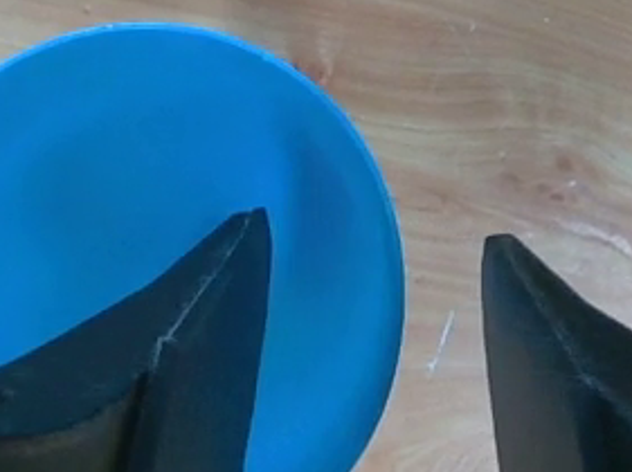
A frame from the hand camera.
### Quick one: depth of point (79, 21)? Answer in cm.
Around 29.4 cm.

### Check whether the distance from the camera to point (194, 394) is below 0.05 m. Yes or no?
No.

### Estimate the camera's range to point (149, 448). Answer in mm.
Around 83 mm.

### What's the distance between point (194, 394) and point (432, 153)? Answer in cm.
Around 20.7 cm.

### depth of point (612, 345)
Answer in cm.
Around 9.5 cm.

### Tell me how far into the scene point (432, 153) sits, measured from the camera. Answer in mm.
Around 296 mm.

